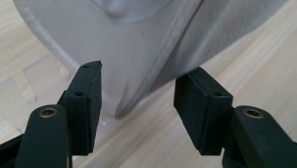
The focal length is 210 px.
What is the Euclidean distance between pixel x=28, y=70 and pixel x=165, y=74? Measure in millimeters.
125 mm.
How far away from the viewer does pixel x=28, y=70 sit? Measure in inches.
6.6 in.
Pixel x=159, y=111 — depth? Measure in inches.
8.9 in.
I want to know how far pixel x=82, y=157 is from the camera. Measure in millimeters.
193 mm.
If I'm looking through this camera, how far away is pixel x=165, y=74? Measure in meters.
0.102 m.
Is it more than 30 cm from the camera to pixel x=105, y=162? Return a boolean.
False
